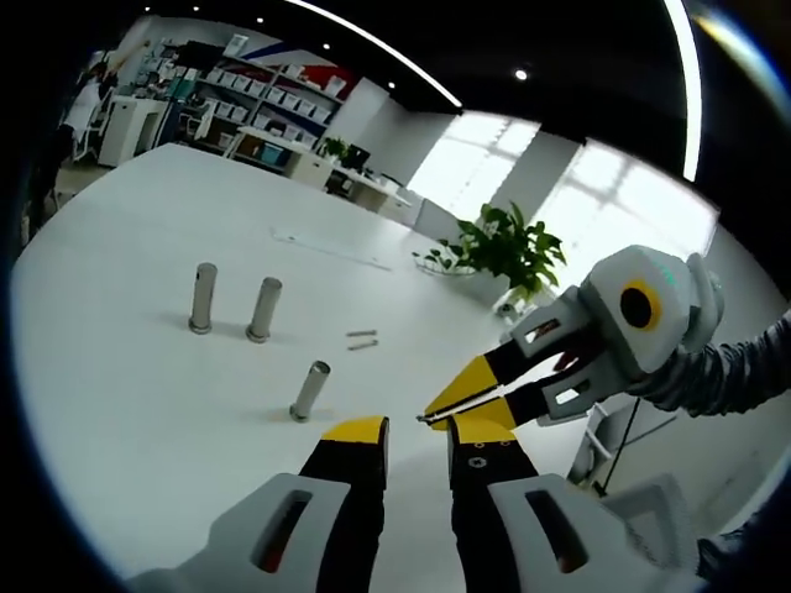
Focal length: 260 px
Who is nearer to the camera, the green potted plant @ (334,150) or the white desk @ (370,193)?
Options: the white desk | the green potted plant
the green potted plant
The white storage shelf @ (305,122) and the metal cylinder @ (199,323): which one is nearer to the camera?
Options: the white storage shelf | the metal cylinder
the metal cylinder
